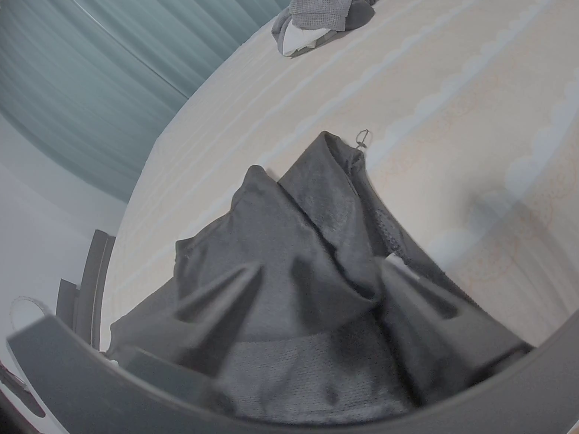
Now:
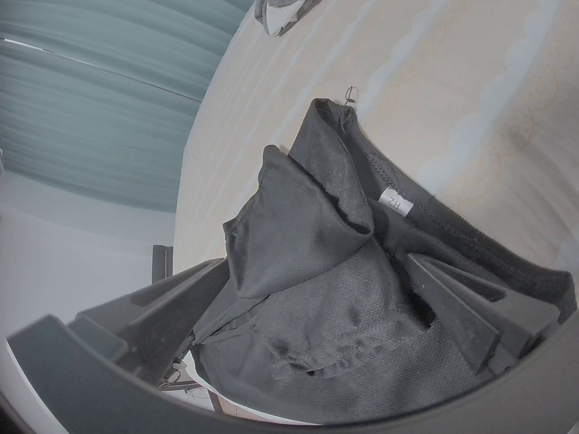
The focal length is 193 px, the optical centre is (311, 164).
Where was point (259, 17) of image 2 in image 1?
[275, 33]
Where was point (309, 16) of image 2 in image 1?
[328, 47]
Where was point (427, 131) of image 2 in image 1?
[446, 199]
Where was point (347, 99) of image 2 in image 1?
[358, 142]
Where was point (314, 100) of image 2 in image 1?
[323, 132]
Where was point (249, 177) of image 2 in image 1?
[220, 195]
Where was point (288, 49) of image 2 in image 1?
[298, 72]
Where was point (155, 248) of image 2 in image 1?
[97, 233]
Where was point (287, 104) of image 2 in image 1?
[284, 129]
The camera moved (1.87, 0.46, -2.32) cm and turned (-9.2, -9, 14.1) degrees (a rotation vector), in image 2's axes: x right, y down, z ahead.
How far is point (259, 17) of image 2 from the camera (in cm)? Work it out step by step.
Match in image 1: (275, 33)
Lens distortion: too large to triangulate
Depth by eye ≈ 36.6 cm
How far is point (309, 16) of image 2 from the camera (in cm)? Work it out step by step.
Match in image 1: (328, 47)
Lens distortion: too large to triangulate
Depth by eye ≈ 25.0 cm
